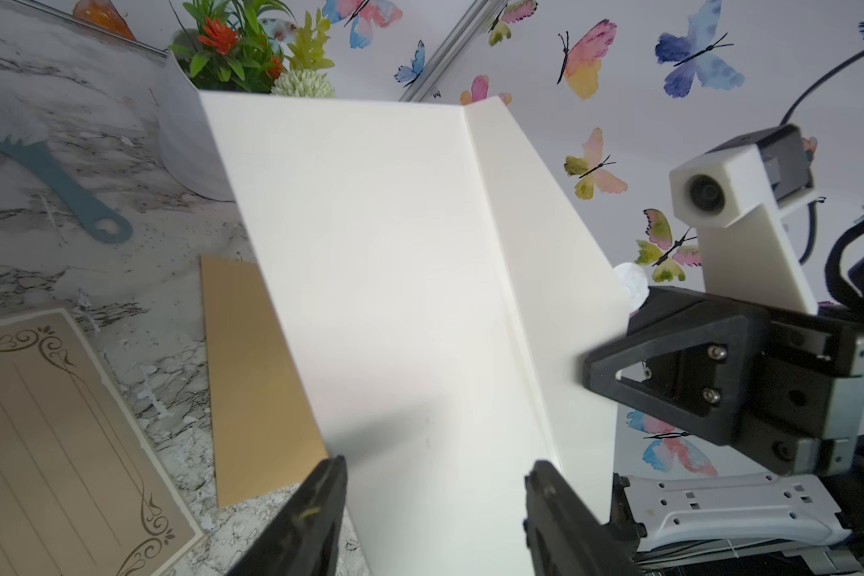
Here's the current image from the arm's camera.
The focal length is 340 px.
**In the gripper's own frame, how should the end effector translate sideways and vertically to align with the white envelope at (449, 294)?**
Right by 0.3 in, then up by 1.0 in

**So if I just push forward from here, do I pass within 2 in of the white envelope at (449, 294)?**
Yes

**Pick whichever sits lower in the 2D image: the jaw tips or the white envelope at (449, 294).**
The jaw tips

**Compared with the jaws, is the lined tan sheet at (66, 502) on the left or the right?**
Left

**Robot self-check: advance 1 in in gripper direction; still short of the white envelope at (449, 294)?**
Yes

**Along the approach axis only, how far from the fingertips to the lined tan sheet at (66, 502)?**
2.5 in

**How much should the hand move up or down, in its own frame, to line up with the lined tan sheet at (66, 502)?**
Down by 4.5 in

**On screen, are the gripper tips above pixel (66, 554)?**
Yes

